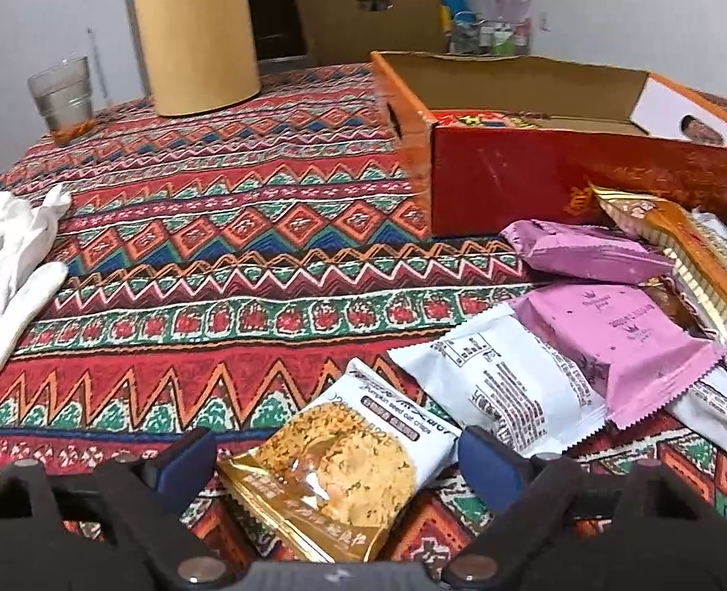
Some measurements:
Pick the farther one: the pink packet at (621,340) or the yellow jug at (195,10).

the yellow jug

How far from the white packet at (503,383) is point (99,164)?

about 0.447 m

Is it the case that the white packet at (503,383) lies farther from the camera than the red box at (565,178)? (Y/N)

N

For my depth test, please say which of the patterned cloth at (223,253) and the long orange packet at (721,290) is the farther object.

the patterned cloth

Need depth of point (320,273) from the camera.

about 0.248 m

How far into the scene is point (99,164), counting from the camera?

about 0.415 m

